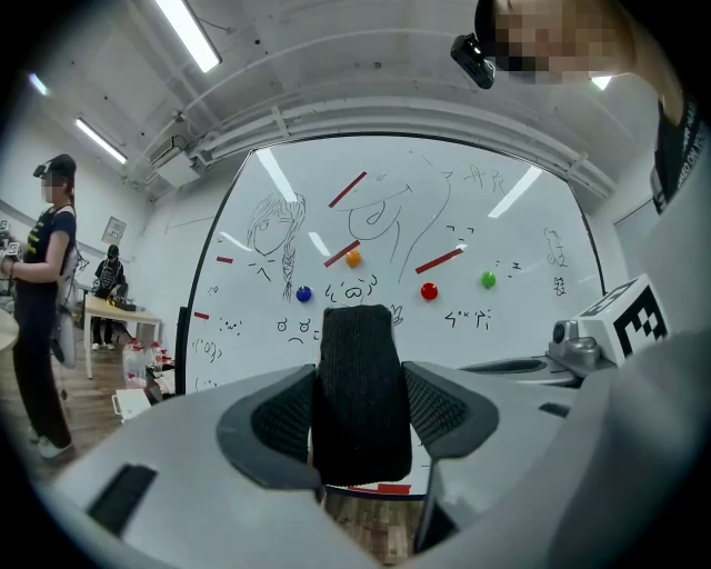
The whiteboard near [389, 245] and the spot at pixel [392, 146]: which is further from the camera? the spot at pixel [392, 146]
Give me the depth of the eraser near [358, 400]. about 9.4cm
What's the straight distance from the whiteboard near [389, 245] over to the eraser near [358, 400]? about 26.9cm
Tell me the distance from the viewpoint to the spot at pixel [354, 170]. about 36.8cm
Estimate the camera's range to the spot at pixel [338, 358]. about 10.3cm
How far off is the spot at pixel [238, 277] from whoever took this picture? about 33.4cm
